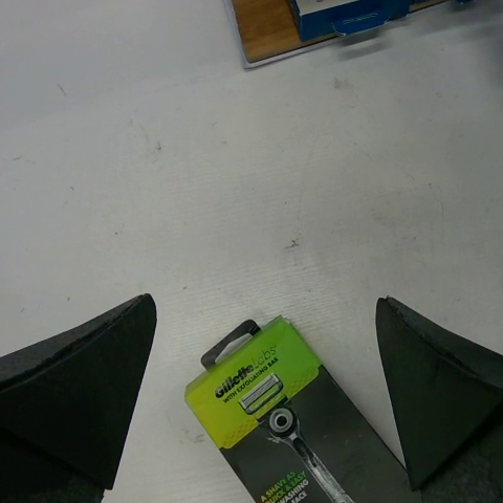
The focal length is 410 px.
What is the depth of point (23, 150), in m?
0.426
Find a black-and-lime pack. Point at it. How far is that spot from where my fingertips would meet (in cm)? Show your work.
Where the fingertips would meet: at (266, 303), depth ≈ 14.9 cm
Black-and-lime pack: at (298, 442), depth ≈ 29.2 cm
Forward = object depth − fingertip depth = 29.2 − 14.9 = 14.3 cm
Right of the fingertips ≈ 1.7 cm
Down from the fingertips ≈ 11.6 cm
Straight-line distance = √(forward² + right² + down²) = √(14.3² + 1.7² + 11.6²) = 18.5 cm
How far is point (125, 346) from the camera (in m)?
0.121
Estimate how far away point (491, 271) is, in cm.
36.0
